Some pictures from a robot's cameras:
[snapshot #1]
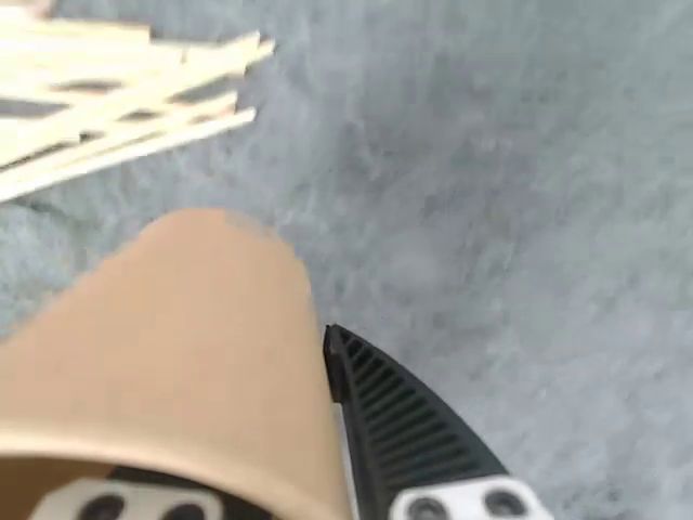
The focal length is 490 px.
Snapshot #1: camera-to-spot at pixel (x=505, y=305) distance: 0.276 meters.
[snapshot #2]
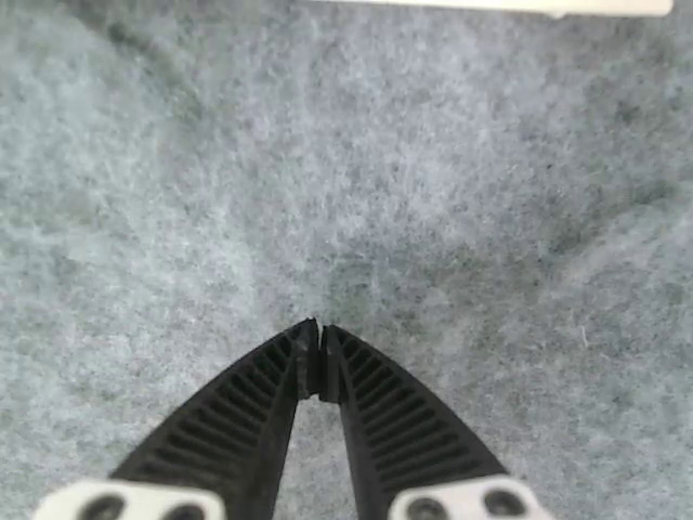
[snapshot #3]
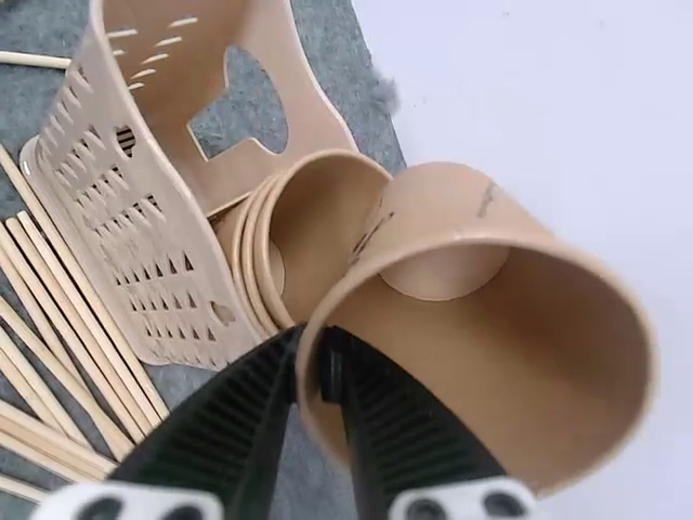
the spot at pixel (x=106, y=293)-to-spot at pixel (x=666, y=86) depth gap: 0.042 meters.
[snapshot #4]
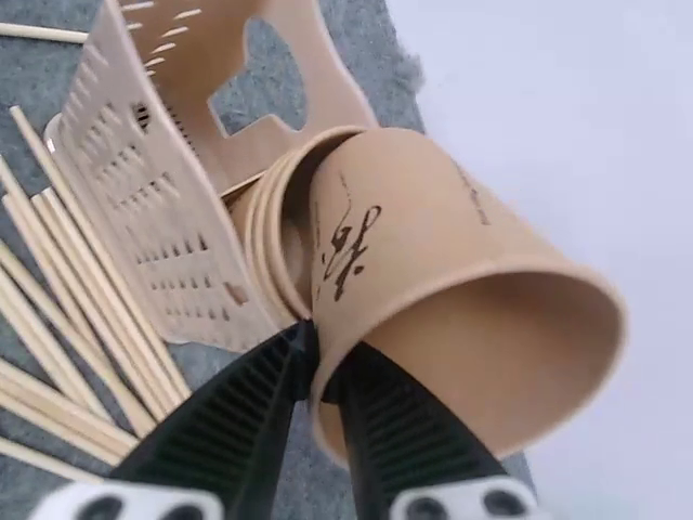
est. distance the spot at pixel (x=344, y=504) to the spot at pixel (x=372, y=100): 0.326 meters.
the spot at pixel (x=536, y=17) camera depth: 0.355 meters.
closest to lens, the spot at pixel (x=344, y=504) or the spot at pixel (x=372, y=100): The spot at pixel (x=344, y=504).
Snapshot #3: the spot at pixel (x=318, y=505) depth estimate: 0.358 meters.
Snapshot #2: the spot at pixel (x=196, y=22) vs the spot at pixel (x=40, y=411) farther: The spot at pixel (x=40, y=411).
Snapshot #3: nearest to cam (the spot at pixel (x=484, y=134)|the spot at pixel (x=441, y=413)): The spot at pixel (x=441, y=413).
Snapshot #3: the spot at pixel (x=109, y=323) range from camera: 0.277 meters.
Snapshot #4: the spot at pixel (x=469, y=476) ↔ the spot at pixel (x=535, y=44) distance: 0.361 meters.
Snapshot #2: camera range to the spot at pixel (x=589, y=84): 0.115 meters.
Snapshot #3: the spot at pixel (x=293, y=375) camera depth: 0.111 meters.
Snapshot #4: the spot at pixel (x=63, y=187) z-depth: 0.264 meters.
